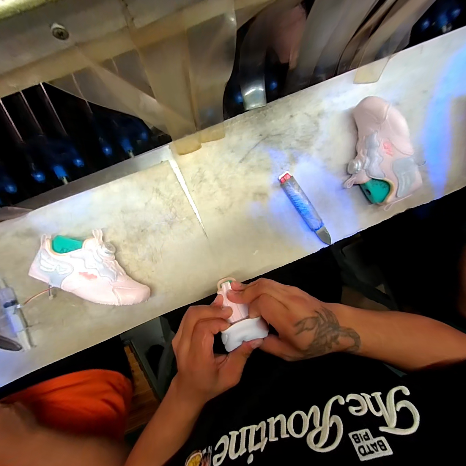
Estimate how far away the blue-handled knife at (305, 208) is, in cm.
38.7
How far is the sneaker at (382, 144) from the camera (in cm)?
35.3
